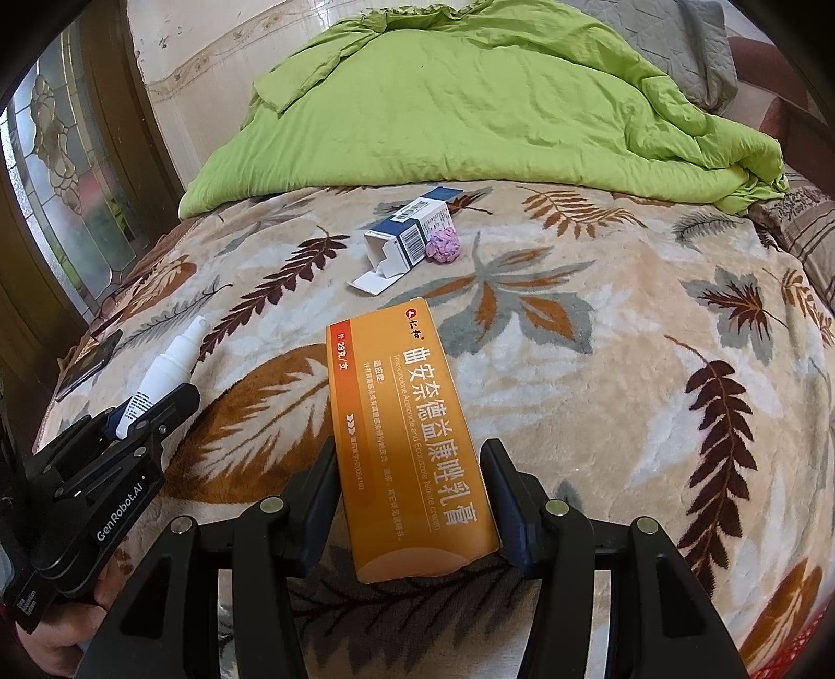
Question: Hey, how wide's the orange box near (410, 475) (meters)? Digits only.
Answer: 0.044

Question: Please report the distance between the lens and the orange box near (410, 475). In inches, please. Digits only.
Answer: 3.8

